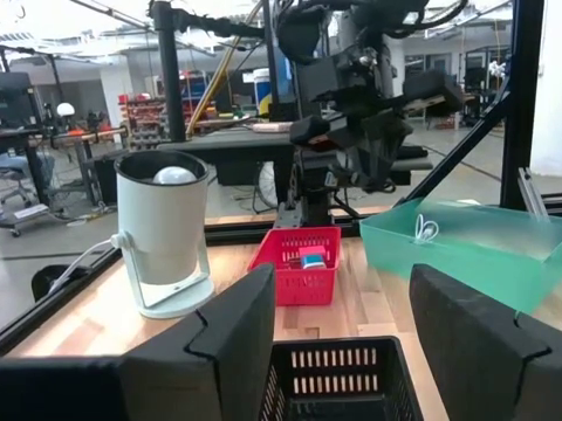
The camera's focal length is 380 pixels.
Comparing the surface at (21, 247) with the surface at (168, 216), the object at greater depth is the surface at (21, 247).
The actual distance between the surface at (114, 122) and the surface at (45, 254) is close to 2.07 metres.
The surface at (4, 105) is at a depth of 3.63 metres.
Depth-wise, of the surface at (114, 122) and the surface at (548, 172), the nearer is the surface at (548, 172).
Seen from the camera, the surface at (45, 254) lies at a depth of 3.13 metres.
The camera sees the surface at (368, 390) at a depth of 0.32 metres.
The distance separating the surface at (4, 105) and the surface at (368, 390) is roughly 4.34 metres.
